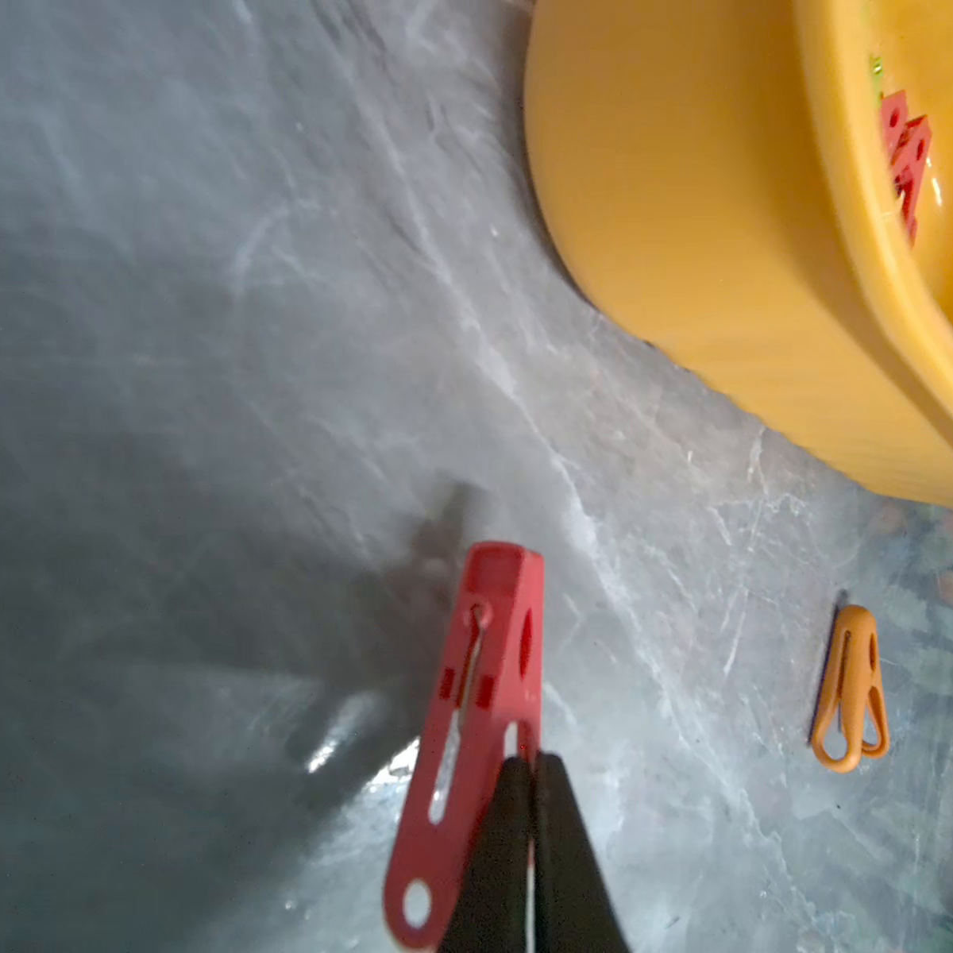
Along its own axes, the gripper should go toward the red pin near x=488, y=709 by 0.8 cm to the left and 2.1 cm up.
